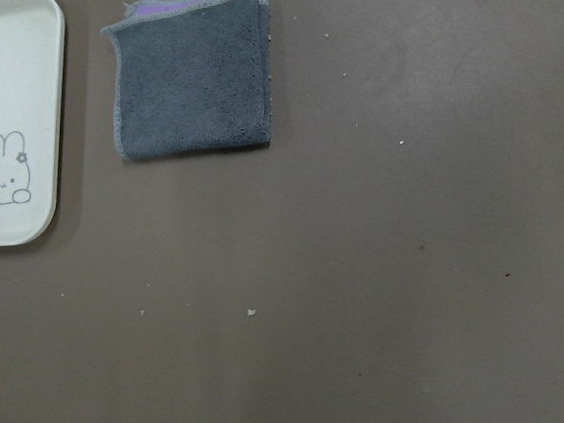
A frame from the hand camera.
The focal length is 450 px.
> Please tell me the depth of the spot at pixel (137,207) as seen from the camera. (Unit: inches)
approx. 14.2 inches
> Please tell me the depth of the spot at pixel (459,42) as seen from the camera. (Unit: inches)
approx. 12.6 inches
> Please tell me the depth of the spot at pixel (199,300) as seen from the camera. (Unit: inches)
approx. 13.4 inches
